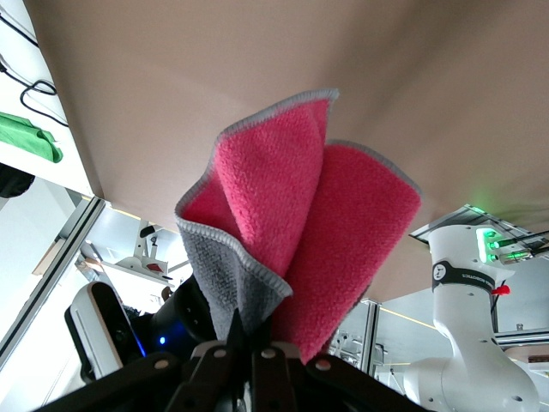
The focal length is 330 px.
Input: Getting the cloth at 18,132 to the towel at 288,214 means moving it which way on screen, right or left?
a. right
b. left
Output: a
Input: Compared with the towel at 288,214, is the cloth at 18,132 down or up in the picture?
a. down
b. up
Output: b
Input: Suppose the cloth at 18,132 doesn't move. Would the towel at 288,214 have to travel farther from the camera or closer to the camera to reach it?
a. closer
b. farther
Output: b
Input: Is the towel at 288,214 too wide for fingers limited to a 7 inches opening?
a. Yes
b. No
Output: b
